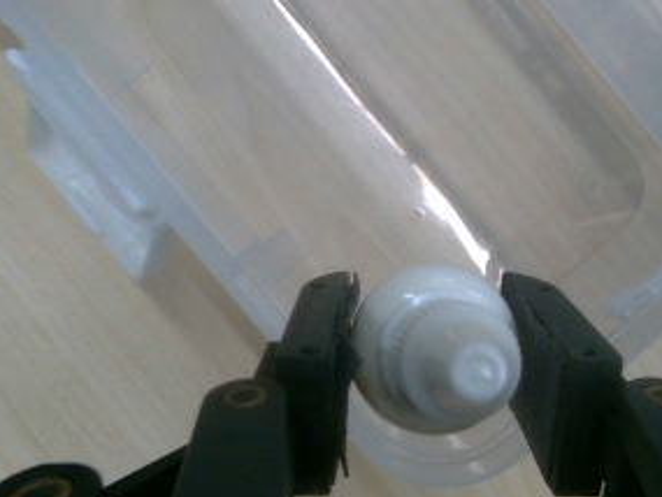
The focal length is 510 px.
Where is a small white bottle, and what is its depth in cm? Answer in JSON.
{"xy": [435, 342], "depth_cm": 7.7}
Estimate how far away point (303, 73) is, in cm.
25.2
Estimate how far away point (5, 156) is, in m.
0.245
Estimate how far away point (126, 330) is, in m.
0.246
